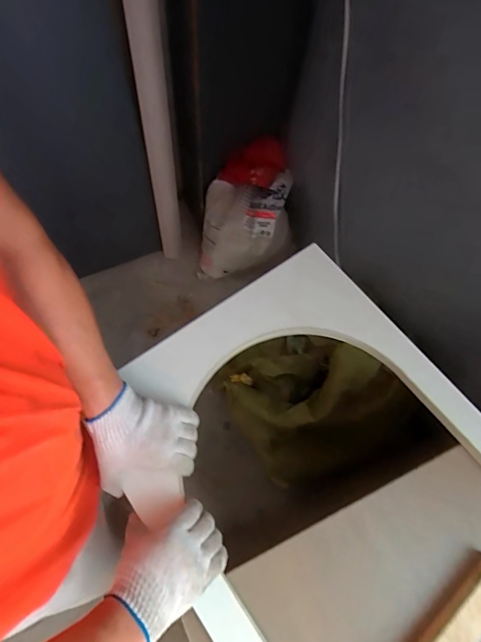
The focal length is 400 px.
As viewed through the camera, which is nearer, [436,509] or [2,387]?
[2,387]

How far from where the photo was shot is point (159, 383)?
2.087 ft

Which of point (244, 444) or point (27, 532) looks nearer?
point (27, 532)

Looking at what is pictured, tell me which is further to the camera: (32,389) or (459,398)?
(459,398)

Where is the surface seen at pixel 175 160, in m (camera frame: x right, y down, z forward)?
(-0.223, -0.550, 1.364)

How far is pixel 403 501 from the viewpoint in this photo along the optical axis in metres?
0.550

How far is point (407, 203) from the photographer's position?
1111 millimetres

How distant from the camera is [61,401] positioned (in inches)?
15.67

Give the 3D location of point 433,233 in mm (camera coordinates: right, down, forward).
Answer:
(567, -258, 1170)

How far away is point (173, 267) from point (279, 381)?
630mm

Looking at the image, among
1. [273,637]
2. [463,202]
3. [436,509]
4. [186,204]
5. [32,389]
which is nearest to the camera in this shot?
[32,389]

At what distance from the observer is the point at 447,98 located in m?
0.800

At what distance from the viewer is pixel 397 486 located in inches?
21.87

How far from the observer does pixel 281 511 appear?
4.038 ft

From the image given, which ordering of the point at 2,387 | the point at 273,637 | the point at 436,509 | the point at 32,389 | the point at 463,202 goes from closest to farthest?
the point at 2,387 → the point at 32,389 → the point at 273,637 → the point at 436,509 → the point at 463,202

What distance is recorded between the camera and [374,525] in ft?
1.767

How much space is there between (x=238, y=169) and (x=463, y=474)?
125.4 cm

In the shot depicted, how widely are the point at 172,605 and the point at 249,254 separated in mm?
1157

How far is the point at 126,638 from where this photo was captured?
391 mm

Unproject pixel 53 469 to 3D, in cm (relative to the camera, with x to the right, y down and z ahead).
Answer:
(-18.2, 14.4, 38.7)

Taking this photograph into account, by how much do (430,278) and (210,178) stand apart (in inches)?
33.13

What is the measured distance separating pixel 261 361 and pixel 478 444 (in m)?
0.730

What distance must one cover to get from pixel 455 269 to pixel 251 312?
868 millimetres
